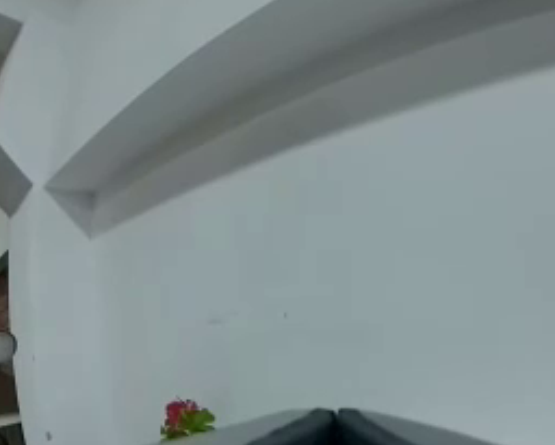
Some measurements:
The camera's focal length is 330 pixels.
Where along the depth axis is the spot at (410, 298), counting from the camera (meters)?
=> It's about 0.421m away.
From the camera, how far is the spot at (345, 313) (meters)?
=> About 0.477m.
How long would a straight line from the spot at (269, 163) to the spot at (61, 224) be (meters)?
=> About 0.779m apart.
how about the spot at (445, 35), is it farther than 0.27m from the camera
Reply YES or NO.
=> YES
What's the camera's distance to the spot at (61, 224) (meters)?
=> The depth is 0.987m.
